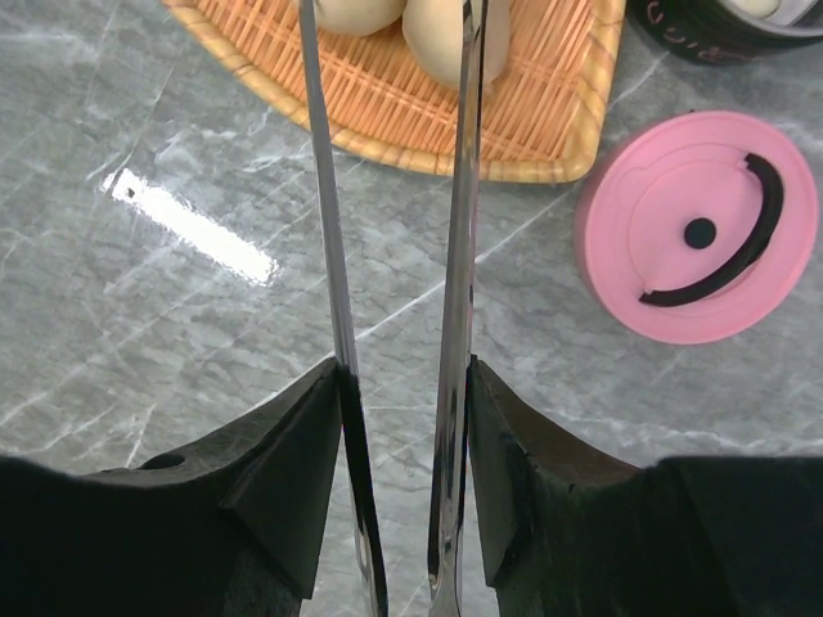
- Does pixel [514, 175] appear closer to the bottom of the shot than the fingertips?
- No.
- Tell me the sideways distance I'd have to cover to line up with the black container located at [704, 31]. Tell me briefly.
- 4.9 inches right, approximately.
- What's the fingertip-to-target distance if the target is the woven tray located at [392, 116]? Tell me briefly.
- About 6.0 inches from the woven tray located at [392, 116].
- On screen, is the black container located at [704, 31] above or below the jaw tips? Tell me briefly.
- The black container located at [704, 31] appears above the jaw tips in the picture.
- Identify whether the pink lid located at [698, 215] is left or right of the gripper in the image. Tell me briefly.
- Going by the photo, right.
